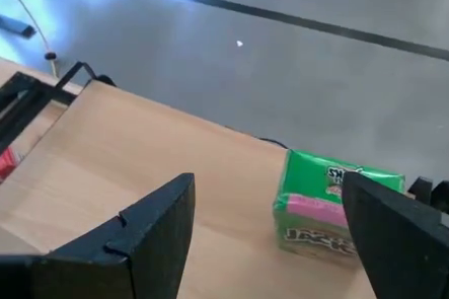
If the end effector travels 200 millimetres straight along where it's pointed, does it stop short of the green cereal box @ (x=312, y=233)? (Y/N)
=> N
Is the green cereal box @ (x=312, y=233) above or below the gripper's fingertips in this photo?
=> The green cereal box @ (x=312, y=233) appears below the gripper's fingertips in the photo.
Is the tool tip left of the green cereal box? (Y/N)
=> Y
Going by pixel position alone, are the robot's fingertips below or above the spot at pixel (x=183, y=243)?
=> The robot's fingertips appear above the spot at pixel (x=183, y=243) in the photo.
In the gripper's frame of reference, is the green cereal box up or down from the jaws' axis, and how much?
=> I'd say 85 millimetres down.
